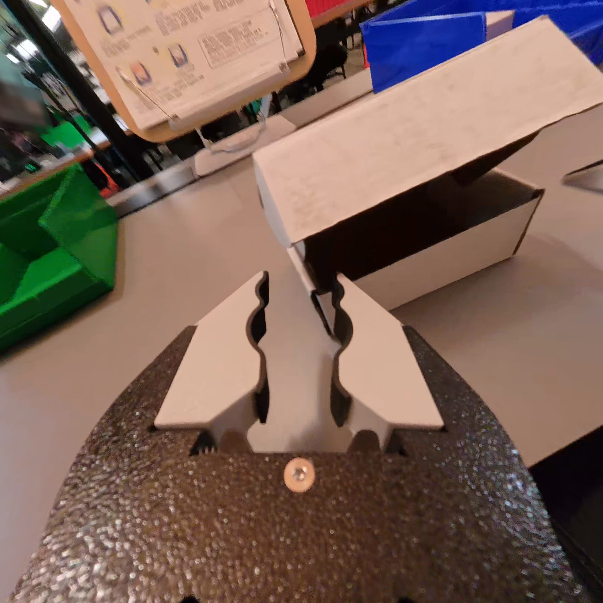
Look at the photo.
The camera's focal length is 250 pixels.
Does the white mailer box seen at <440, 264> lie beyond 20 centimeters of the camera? no
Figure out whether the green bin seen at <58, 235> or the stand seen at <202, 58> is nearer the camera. green bin
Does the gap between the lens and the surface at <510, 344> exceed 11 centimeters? yes
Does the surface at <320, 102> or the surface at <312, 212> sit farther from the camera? surface at <320, 102>
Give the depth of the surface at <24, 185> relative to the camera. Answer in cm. 130.2
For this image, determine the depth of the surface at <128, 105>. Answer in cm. 39.4
